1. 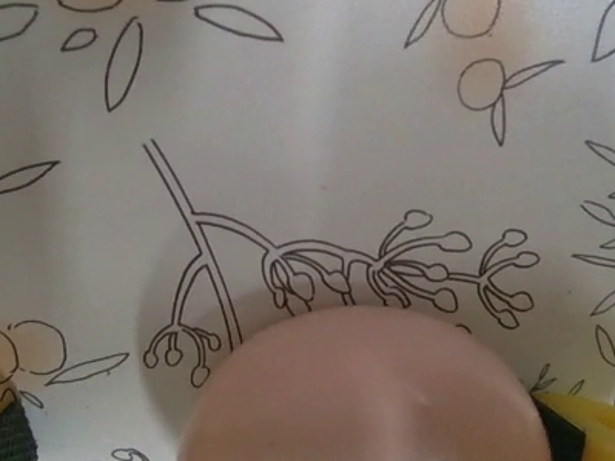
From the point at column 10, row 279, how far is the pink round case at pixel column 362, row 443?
2.0 inches

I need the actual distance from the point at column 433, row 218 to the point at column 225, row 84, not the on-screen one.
1.3 inches

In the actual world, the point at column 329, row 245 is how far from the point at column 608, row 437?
1.6 inches

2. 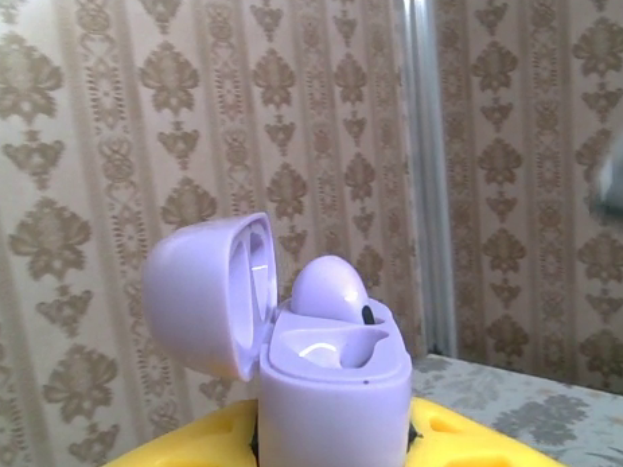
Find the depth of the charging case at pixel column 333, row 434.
2.4 inches

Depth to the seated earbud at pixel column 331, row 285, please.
3.4 inches

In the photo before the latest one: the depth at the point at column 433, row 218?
3.1 inches

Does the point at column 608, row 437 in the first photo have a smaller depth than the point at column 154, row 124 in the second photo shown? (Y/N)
Y

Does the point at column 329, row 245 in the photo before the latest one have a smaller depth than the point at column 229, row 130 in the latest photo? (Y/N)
Y

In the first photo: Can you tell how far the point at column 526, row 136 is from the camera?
3.0 inches

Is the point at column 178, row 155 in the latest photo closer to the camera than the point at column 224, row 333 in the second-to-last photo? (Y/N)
N

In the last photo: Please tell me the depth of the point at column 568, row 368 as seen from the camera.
29.7 inches

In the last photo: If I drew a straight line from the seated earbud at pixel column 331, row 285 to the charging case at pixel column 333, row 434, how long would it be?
1.2 inches

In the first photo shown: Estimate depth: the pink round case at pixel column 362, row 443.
2.9 inches

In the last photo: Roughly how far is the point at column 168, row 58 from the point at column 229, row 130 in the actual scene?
3.9 inches

